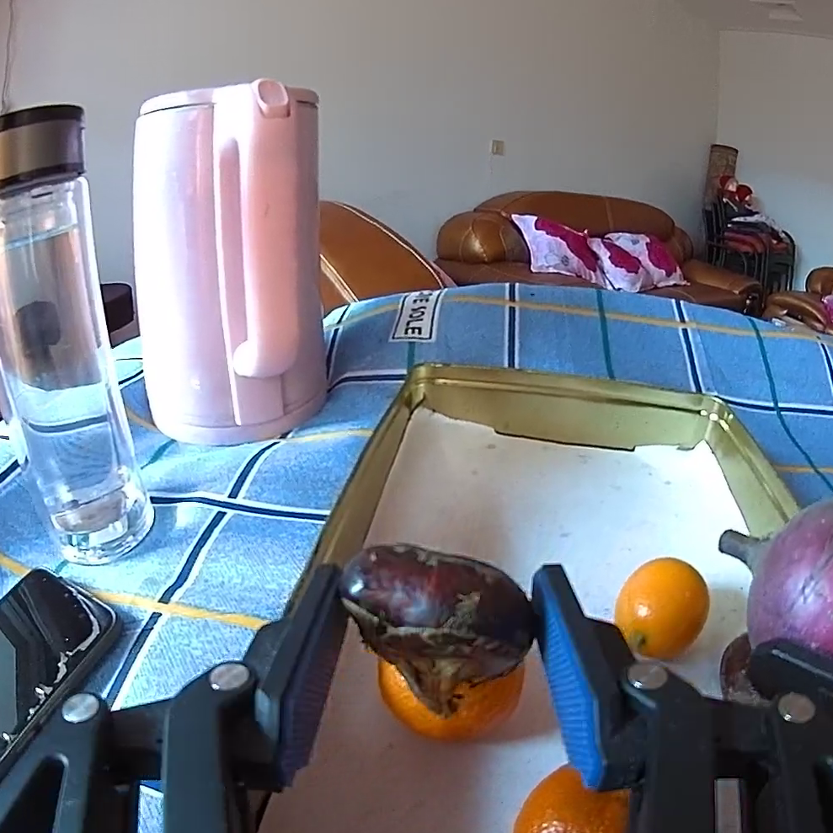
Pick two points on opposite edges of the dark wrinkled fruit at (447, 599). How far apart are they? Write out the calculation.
True size ≈ 3.0 cm
Edges: (385, 659), (486, 563)
Apparent size = √((486 - 385)² + (659 - 563)²) = 139 px
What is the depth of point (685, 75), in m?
2.987
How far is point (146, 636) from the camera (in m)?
0.179
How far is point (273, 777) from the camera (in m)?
0.064
